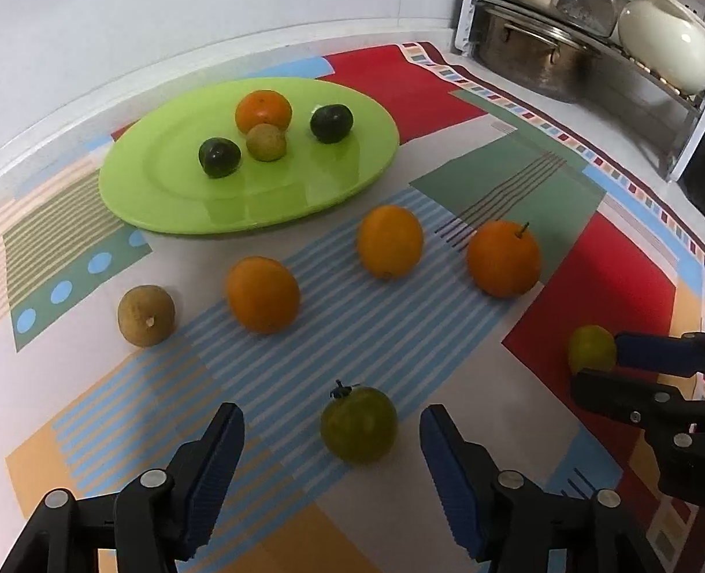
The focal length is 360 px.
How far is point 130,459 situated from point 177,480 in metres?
0.072

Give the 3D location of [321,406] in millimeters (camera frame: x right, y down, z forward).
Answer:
(-13, 48, 138)

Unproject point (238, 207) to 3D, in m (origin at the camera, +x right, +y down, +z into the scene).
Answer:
(-0.062, -0.045, 0.188)

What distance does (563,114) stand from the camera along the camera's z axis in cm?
39.2

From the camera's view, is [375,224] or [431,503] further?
[375,224]

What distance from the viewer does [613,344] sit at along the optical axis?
141 mm

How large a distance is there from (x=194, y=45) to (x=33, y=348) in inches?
11.60

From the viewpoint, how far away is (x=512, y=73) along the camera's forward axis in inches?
16.87

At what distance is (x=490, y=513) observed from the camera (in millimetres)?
63

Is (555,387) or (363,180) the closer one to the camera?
(555,387)

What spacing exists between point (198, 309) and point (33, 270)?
0.142m

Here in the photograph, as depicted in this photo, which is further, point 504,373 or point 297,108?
point 297,108

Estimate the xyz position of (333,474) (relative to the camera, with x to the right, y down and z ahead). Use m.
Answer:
(-0.007, 0.071, 0.121)

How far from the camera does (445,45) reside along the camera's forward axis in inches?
18.58

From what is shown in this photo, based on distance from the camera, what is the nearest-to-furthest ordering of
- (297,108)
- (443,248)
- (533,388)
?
(533,388)
(443,248)
(297,108)

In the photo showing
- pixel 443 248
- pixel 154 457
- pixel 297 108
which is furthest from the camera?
pixel 297 108

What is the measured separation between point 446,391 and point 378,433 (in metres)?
0.045

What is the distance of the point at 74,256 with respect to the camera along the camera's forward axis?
176mm

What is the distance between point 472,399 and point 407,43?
472 millimetres

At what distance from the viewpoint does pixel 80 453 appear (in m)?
0.110

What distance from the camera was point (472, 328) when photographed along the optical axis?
16.6 centimetres

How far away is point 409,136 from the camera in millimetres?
274

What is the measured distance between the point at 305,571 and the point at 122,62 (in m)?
0.378
